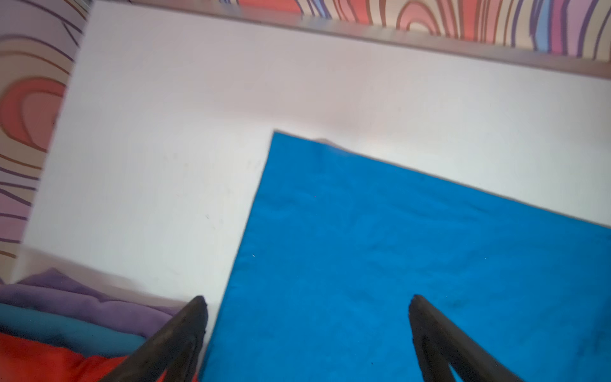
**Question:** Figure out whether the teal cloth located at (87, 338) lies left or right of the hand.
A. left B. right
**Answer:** A.

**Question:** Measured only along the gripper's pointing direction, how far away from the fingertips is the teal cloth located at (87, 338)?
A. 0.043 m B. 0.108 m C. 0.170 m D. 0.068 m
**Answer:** D.

